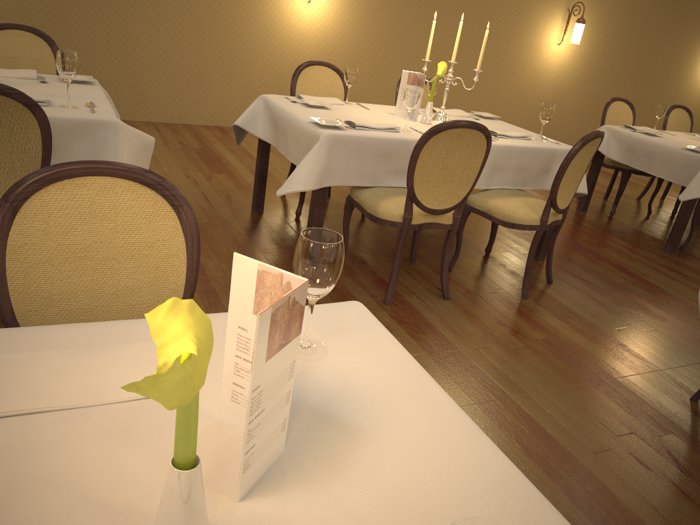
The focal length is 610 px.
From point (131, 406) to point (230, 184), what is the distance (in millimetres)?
3658

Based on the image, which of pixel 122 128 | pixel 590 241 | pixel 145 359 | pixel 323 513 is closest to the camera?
pixel 323 513

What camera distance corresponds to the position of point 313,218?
3.12m

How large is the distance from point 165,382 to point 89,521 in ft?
1.06

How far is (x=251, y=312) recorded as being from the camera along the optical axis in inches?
32.1

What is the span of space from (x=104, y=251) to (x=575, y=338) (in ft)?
7.97

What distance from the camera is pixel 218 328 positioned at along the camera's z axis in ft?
3.75

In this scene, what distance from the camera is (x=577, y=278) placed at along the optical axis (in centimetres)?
381

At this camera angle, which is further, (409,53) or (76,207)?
(409,53)

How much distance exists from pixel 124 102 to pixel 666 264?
482 cm

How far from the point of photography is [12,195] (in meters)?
1.23

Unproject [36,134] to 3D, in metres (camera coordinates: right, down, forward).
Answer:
(-1.06, -0.43, 2.05)

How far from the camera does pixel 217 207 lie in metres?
3.95

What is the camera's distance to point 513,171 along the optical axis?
3.54 m

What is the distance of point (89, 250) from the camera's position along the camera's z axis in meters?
1.32

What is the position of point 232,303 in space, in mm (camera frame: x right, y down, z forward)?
(-161, 56, 827)

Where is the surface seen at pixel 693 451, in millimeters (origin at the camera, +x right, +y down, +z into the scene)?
(1315, 724, 2321)

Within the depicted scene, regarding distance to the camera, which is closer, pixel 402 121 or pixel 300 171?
pixel 300 171

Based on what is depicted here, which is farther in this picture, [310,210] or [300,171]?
[310,210]

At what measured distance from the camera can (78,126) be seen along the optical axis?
2.46 metres

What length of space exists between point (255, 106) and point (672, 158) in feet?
10.2

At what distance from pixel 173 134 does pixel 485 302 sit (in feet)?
11.6

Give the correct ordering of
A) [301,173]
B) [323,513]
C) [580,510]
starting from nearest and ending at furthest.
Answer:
1. [323,513]
2. [580,510]
3. [301,173]
